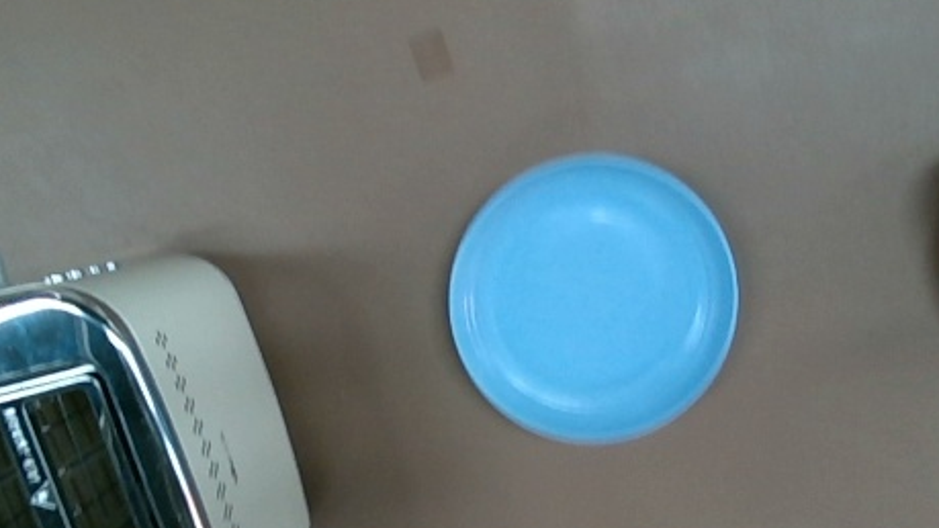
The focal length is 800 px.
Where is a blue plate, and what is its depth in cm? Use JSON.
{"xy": [594, 279], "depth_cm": 56.2}
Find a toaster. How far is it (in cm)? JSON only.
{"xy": [80, 422], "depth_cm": 42.0}
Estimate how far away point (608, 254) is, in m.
0.558
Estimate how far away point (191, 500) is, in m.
0.423
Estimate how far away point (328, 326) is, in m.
0.584
